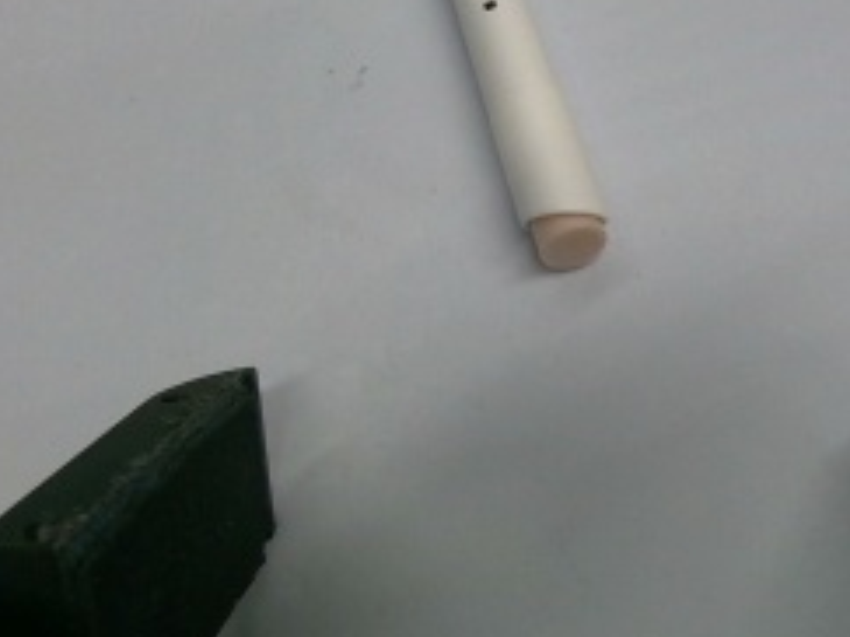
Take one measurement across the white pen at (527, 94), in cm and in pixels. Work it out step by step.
Actual span: about 1.2 cm
Edges: (486, 108), (559, 84)
Apparent span = sqrt((559 - 486)^2 + (108 - 84)^2) = 77 px
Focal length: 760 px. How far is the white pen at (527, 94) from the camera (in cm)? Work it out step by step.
Depth = focal length * actual span / apparent span = 760 * 1.2 / 77 = 11.8 cm
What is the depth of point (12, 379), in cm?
11.1
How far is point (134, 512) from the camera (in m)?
0.062
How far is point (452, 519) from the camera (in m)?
0.101
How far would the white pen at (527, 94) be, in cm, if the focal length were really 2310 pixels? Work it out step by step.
Depth = focal length * actual span / apparent span = 2310 * 1.2 / 77 = 36.0 cm
